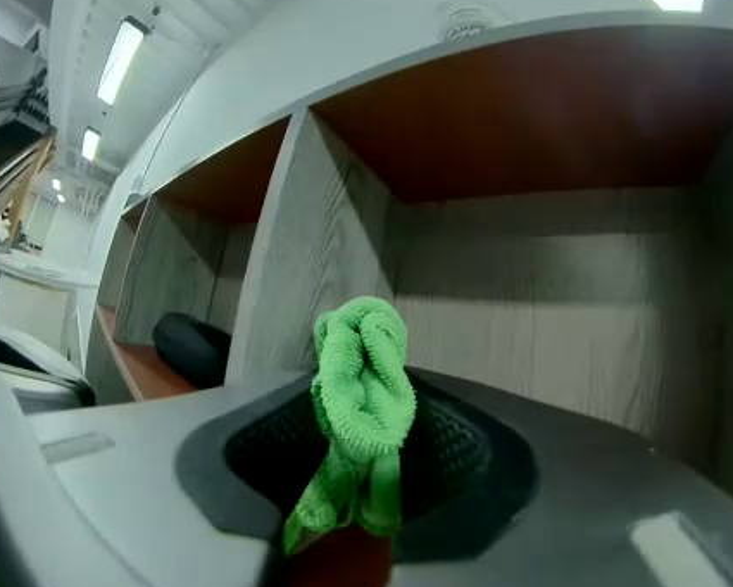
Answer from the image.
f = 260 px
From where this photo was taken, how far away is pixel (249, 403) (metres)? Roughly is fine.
0.07 m.
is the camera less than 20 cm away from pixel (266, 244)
Yes.
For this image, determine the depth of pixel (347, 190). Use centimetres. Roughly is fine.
16 cm.
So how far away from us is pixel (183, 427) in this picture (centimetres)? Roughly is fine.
5 cm.
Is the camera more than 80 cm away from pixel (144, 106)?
Yes.
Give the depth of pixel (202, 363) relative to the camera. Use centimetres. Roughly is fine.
23 cm.
